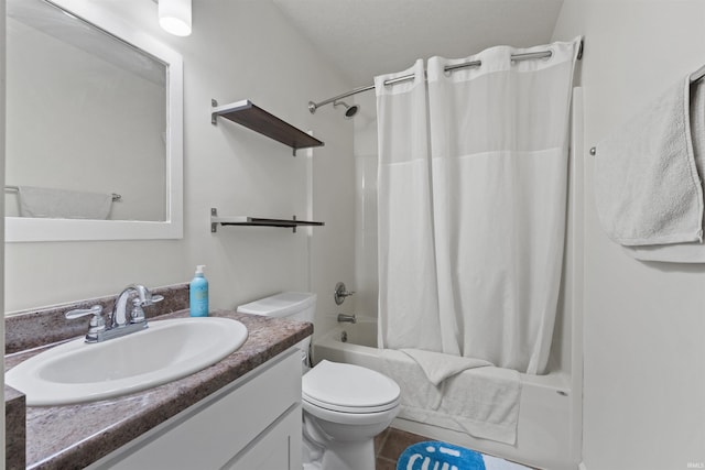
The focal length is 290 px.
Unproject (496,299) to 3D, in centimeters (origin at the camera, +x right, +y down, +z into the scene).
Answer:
(78, 35, 161)

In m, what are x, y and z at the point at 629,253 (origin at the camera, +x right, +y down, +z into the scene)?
(0.84, 0.06, 0.89)

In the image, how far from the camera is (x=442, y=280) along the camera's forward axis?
168cm

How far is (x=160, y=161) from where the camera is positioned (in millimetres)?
1047

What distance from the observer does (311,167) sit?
76.4 inches

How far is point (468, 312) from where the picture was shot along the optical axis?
1.66 m

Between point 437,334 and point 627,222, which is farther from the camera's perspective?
point 437,334

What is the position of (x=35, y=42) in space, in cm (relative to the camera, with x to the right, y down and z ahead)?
(-83, -50, 77)

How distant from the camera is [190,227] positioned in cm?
115

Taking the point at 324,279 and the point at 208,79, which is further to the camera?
the point at 324,279

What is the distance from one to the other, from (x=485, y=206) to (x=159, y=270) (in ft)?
5.06

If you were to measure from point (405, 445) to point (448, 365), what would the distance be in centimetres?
48

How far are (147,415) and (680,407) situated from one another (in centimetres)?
112

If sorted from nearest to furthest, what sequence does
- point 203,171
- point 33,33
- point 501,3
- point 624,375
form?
point 33,33
point 624,375
point 203,171
point 501,3

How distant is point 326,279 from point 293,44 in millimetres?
1536

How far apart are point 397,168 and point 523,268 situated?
92 cm

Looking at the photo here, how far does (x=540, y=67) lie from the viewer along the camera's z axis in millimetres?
1548

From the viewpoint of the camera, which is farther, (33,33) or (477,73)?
(477,73)

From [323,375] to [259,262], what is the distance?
63 cm

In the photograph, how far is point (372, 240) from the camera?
2613 millimetres

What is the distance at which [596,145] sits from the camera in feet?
3.75

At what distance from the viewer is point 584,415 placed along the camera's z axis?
1.30m

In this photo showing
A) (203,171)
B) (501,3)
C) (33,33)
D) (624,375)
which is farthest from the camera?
(501,3)
